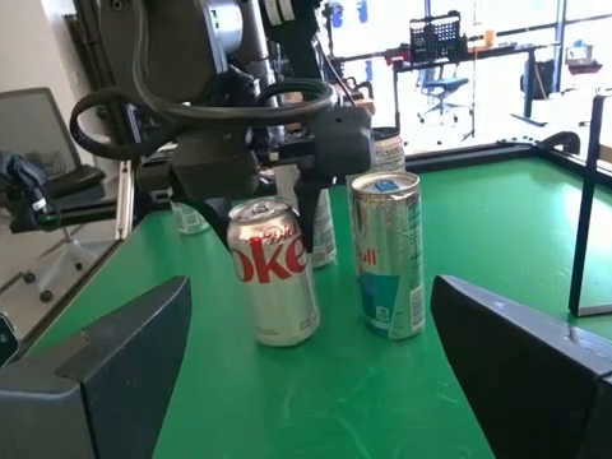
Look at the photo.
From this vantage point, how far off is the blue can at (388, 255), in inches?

around 13.2 in

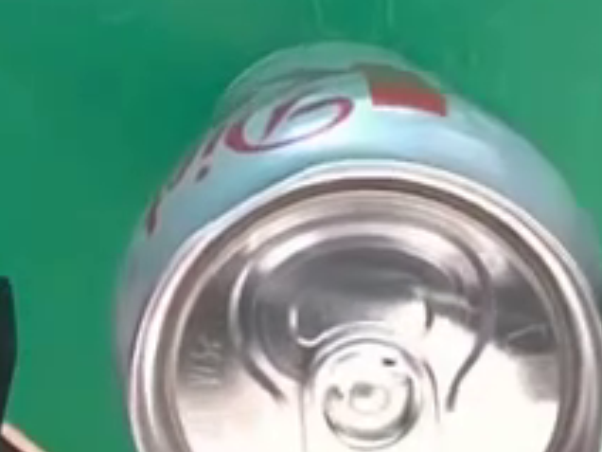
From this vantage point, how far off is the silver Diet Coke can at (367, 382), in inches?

around 4.4 in

